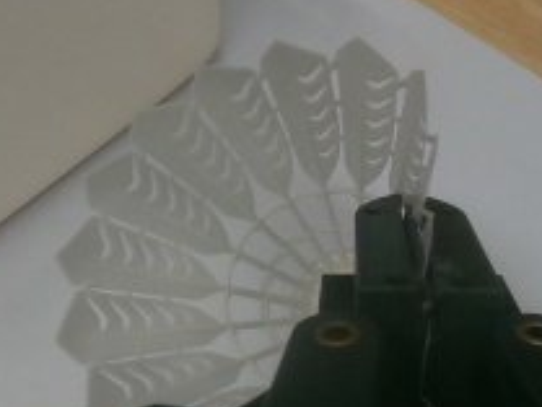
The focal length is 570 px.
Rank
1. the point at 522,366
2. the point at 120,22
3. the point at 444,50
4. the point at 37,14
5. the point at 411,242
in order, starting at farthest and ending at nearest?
the point at 444,50 → the point at 120,22 → the point at 37,14 → the point at 411,242 → the point at 522,366

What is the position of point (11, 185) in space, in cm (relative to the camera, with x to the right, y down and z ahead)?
(-10.9, -0.8, 25.8)

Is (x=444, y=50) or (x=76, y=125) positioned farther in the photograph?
(x=444, y=50)

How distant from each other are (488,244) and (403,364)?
0.20 metres

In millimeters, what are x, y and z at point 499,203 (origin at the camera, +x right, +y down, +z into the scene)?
(116, 0, 273)

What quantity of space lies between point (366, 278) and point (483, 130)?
240 millimetres

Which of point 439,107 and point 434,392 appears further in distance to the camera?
point 439,107

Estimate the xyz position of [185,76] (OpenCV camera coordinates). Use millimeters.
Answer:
(-43, -66, 302)

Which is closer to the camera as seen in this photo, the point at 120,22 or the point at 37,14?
the point at 37,14

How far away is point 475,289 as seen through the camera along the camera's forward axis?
7.7 cm

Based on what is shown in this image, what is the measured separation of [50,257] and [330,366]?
8.96 inches

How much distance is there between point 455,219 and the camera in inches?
4.23

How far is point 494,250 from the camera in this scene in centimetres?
26.1

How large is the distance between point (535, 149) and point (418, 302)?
245 mm

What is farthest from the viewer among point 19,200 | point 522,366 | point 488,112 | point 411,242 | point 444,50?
point 444,50

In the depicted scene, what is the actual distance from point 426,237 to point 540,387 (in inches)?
1.61

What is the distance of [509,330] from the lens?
7.1 cm

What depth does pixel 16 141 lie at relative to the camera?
242 millimetres

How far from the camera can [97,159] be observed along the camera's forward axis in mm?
294

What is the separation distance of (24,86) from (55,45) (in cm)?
2.0

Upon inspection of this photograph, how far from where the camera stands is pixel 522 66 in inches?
12.48

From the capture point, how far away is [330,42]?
0.33m

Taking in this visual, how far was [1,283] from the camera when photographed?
0.868 feet
